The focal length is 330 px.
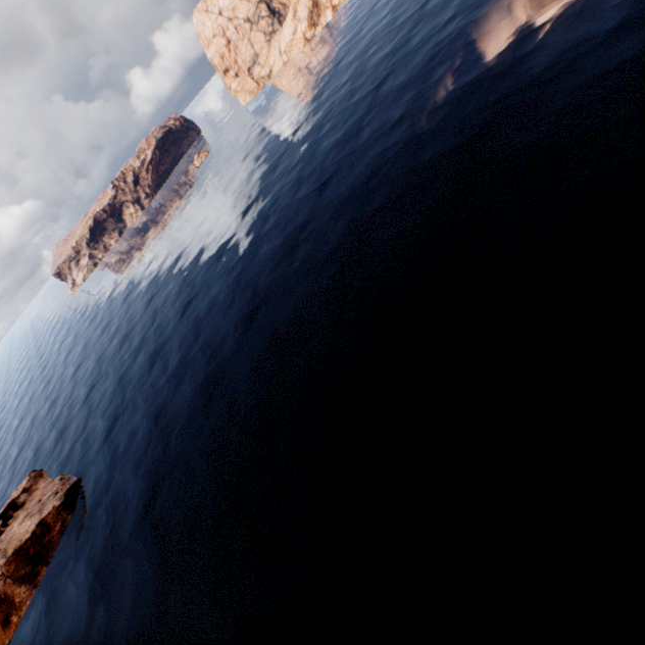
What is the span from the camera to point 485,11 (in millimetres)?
39524

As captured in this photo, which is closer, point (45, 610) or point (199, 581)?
point (199, 581)

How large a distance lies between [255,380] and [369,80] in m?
51.3

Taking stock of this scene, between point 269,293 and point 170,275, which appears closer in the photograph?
point 269,293

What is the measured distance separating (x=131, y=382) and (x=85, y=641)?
101 feet

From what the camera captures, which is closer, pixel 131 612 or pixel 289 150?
pixel 131 612

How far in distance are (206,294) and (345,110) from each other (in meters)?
36.8

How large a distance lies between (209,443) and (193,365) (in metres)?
12.9

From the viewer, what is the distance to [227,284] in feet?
154

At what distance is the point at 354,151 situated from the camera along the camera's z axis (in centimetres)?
4277

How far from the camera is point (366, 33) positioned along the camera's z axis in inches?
2633

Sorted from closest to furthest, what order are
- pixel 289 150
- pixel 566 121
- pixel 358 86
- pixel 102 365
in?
pixel 566 121 → pixel 358 86 → pixel 289 150 → pixel 102 365

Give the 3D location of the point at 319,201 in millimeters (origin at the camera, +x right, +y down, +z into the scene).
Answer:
(-341, -15526, 41737)

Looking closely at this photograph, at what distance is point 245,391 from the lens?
3146 centimetres

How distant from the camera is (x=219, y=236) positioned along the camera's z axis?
6016 centimetres

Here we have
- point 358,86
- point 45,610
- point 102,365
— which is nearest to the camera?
point 45,610

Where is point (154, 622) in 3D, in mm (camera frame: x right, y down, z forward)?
(-12377, 22051, 24252)

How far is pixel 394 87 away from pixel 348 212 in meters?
23.5

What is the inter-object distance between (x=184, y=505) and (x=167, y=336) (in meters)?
29.2

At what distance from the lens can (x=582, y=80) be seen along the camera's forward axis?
24.5 meters

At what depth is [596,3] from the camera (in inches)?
1095

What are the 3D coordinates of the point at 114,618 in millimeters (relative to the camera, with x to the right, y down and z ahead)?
(-17080, 24348, 27063)

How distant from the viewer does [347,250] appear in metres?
32.5
